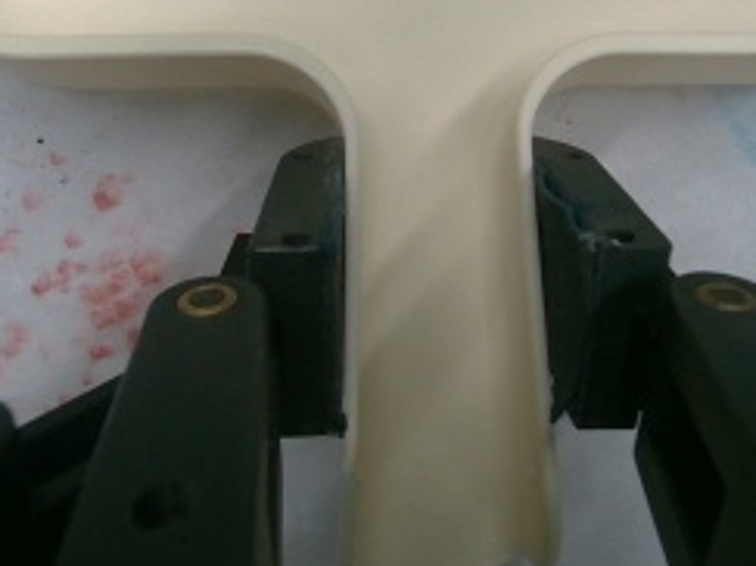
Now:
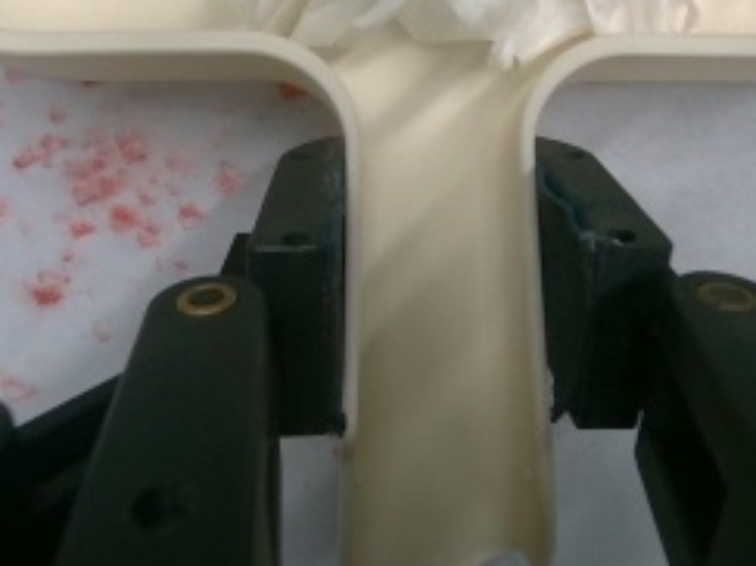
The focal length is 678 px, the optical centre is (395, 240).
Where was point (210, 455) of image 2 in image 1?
on the gripper
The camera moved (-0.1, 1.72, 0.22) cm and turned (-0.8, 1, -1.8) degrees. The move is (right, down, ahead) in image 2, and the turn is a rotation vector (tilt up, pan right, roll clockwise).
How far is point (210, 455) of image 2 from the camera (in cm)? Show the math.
Match in image 1: it moves with the camera, so can't triangulate
Estimated depth ≈ 5.2 cm
